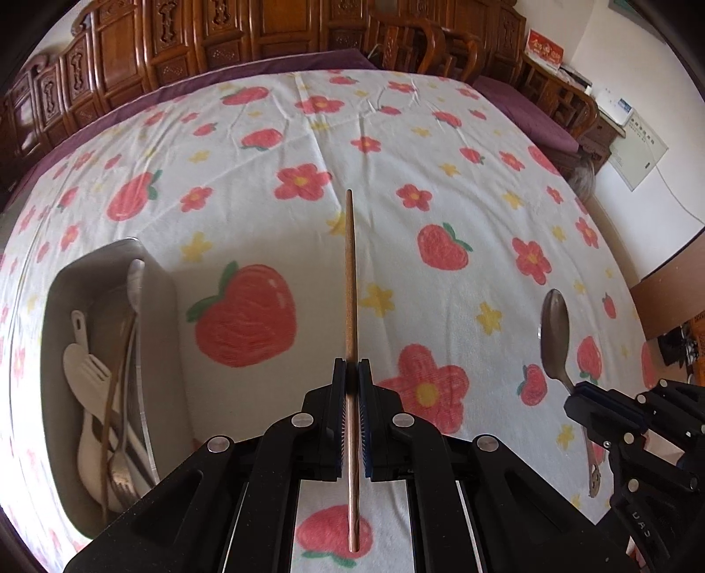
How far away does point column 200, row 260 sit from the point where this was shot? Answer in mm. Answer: ~197mm.
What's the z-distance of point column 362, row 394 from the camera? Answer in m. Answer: ~0.094m.
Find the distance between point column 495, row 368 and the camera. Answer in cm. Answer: ~18.4cm.
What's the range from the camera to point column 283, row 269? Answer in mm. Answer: ~201mm.
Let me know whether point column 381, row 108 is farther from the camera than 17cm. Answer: Yes.
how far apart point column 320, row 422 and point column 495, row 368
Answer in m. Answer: ~0.159m.
